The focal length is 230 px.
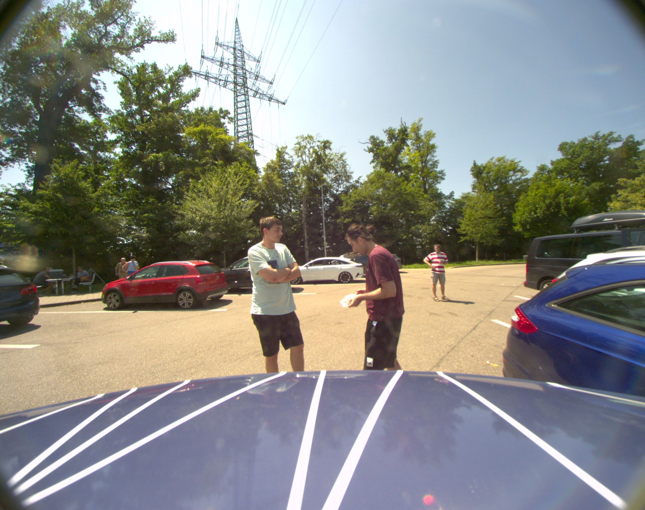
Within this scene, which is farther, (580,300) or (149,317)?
(149,317)

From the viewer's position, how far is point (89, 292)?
1050 cm

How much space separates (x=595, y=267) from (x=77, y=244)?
19298 mm

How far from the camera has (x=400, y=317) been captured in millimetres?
1878

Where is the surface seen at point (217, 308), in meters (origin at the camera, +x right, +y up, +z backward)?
(-3.53, -1.69, -7.51)

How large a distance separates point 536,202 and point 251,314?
112 ft

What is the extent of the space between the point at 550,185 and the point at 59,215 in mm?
40409

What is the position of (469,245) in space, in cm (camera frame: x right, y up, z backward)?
(2268, 185, -3533)

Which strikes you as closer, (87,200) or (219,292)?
(219,292)

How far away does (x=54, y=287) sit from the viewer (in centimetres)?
968

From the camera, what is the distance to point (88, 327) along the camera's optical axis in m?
5.82

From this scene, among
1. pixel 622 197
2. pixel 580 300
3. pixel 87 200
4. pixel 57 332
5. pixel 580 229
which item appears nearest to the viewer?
pixel 580 300

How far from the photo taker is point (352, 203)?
26786 mm

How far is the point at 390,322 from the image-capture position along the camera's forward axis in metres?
1.77

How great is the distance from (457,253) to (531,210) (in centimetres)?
1047

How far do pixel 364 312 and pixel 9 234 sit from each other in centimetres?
2574

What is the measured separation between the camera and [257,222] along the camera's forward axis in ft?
77.4

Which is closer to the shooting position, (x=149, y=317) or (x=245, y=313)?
(x=245, y=313)

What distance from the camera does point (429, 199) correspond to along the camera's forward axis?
1323 inches

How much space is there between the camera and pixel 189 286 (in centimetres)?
680

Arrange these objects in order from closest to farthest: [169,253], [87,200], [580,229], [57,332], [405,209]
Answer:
1. [57,332]
2. [580,229]
3. [87,200]
4. [169,253]
5. [405,209]

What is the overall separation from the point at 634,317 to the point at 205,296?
7870mm

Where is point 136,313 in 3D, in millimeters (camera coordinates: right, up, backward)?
(-5959, -1775, -7223)
